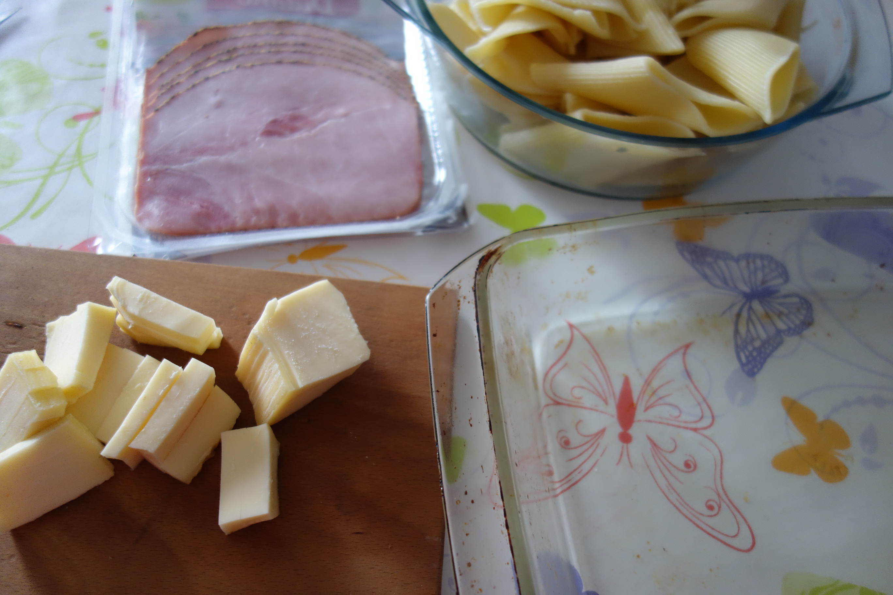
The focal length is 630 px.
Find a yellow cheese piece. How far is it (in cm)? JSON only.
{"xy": [300, 351], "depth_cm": 18.7}
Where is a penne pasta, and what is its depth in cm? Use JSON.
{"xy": [648, 94], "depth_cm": 20.5}
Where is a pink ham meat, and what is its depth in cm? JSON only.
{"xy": [275, 138], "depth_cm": 25.1}
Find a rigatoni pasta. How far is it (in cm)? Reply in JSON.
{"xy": [749, 66], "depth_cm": 20.4}
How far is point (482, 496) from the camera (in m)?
0.17
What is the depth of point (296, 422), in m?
0.20
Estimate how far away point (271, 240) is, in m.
0.23
